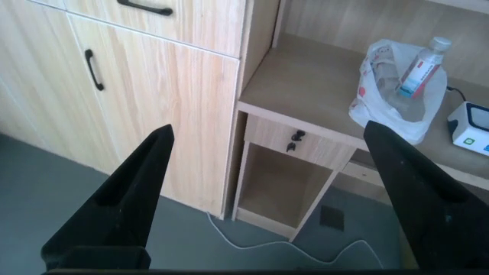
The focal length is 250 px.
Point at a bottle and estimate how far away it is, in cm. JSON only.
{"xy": [426, 62], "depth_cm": 55.1}
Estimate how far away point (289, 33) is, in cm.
84.3
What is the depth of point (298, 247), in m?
1.009
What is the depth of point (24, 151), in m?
1.157
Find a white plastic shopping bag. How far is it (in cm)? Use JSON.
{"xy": [370, 108], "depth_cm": 54.8}
